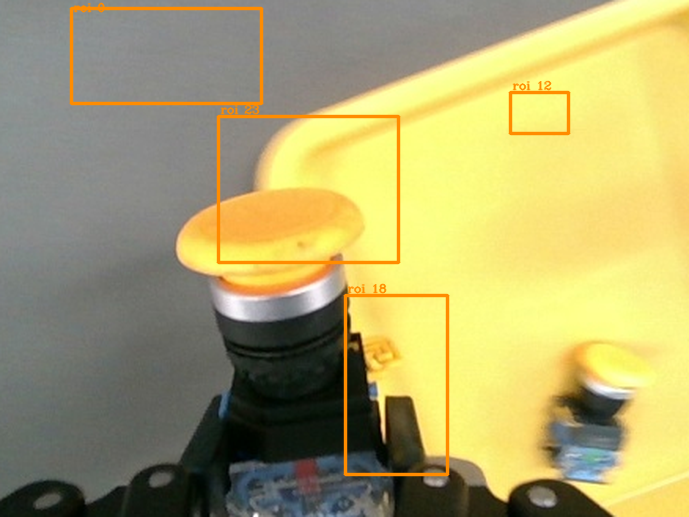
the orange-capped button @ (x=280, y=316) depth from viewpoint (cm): 12.7
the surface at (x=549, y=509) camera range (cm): 10.7
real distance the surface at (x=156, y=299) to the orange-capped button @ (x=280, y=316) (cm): 23.6
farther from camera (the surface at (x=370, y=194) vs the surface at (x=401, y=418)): surface at (x=370, y=194)
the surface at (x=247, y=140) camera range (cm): 31.9
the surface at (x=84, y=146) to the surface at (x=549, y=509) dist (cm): 28.8
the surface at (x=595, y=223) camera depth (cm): 34.8
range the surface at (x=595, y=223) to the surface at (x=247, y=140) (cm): 20.1
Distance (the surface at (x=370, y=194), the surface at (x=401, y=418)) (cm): 19.7
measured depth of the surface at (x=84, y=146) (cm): 31.4
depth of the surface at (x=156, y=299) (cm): 34.4
